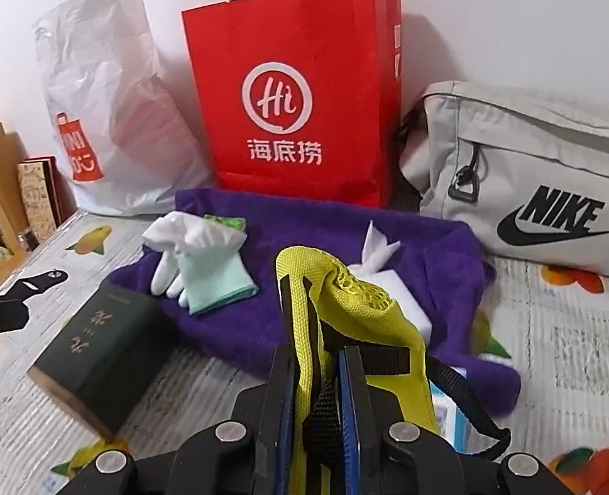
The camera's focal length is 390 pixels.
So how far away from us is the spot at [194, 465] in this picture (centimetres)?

Roughly 6.6 cm

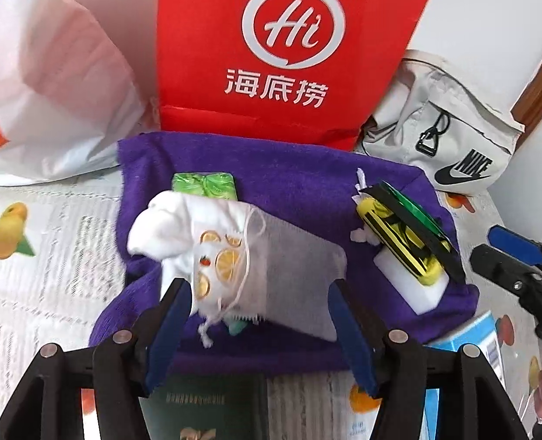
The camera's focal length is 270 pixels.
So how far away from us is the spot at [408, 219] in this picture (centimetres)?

Roughly 22.6 cm

